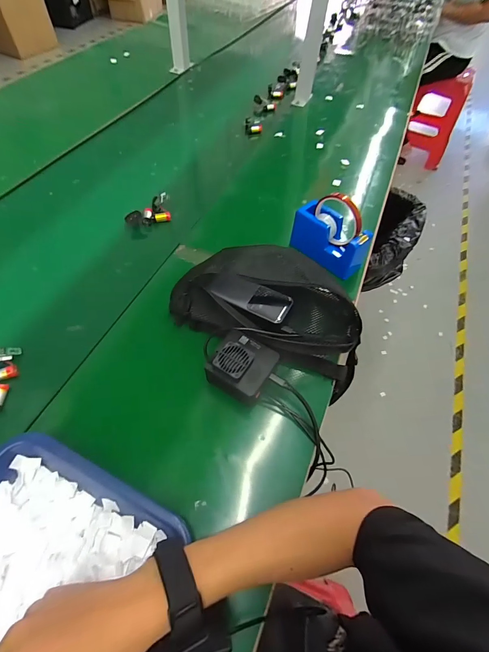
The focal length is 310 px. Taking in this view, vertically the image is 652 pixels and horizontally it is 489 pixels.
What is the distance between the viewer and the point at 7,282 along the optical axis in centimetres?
55.1

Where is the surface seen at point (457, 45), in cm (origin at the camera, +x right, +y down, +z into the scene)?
(116.3, -152.7, 167.3)

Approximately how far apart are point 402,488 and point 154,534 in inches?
46.75

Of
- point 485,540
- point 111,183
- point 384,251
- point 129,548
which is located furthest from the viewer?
point 485,540

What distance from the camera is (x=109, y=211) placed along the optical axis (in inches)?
25.98

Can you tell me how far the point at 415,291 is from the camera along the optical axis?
4.962 feet

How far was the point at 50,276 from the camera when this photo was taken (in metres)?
0.586

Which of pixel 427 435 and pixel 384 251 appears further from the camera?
pixel 427 435

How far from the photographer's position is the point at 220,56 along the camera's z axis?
1114 mm

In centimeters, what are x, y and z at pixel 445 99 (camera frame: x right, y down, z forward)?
(132.1, -148.9, 201.6)

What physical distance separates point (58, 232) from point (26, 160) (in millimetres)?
393

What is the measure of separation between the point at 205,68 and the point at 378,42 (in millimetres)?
871

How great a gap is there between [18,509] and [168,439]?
0.395 meters

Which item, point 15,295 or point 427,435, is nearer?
point 15,295

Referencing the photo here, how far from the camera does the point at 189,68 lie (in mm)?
1058

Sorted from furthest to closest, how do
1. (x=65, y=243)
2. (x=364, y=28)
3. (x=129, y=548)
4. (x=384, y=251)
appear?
(x=364, y=28) → (x=384, y=251) → (x=65, y=243) → (x=129, y=548)

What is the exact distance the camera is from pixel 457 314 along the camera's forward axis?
1.427 meters

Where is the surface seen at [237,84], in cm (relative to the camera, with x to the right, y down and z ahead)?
(-2.3, -82.8, 105.2)

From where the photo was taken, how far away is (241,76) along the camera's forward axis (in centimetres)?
106.9

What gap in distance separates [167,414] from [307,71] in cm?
106.0

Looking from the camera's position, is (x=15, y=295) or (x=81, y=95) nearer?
(x=15, y=295)

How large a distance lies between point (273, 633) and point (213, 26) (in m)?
2.101

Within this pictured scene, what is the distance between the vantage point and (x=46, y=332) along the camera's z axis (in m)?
0.578
